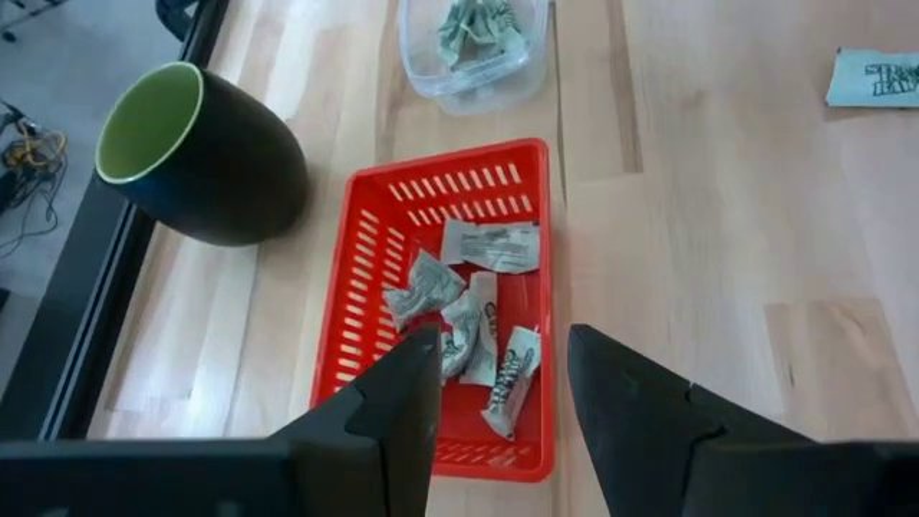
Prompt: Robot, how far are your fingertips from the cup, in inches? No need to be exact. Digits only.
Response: 9

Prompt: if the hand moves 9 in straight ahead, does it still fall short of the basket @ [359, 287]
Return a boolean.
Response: false

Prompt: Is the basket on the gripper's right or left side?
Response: left

